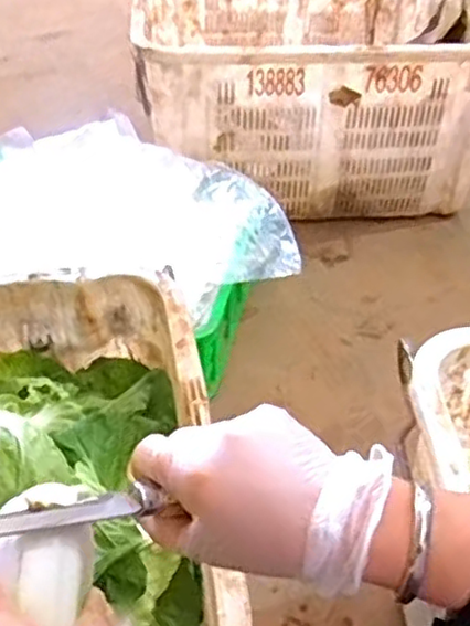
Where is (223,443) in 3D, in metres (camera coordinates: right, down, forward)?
(-0.005, 0.060, 0.343)

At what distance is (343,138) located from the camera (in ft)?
4.372

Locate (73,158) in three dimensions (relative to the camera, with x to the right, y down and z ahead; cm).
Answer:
(-26.8, -25.5, 125.3)

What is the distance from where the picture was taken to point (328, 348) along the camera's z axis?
3.944 feet

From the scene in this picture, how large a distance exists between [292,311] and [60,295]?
0.563 m

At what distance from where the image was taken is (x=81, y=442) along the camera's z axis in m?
0.670

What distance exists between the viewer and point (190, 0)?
156.9 centimetres

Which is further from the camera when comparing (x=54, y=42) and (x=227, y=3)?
(x=54, y=42)

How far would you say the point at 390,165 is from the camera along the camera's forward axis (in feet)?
4.546

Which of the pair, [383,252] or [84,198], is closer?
[84,198]

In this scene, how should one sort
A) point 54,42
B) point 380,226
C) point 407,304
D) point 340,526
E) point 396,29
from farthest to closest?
1. point 54,42
2. point 396,29
3. point 380,226
4. point 407,304
5. point 340,526

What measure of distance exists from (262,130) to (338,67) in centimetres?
17.2

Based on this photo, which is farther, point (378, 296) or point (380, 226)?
point (380, 226)

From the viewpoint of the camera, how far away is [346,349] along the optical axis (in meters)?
1.198

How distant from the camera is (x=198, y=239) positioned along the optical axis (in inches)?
46.33

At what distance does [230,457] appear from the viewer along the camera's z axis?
1.120ft

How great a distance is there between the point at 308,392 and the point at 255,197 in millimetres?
334

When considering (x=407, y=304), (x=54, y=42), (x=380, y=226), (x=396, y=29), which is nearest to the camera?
(x=407, y=304)

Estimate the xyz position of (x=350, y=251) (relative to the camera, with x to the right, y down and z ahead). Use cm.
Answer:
(21.5, -11.5, 140.1)

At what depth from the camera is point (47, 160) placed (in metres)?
1.251

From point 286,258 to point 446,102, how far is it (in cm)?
40.3

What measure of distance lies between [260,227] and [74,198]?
305 millimetres

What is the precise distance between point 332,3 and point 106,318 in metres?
1.090
